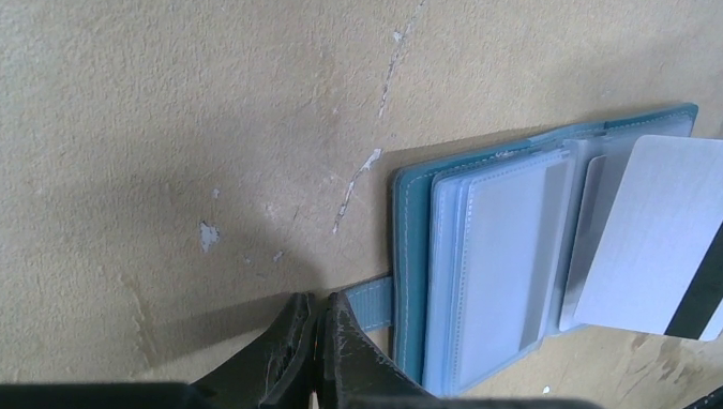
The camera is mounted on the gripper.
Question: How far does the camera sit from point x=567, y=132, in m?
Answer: ~0.180 meters

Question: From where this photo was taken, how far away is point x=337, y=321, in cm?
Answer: ~11.0 centimeters

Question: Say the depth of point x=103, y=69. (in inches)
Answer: ~4.0 inches

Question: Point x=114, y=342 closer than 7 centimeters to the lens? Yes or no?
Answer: no

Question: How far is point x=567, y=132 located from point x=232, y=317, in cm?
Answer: ~14.0 centimeters

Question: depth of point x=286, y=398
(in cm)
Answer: ~6.7 centimeters

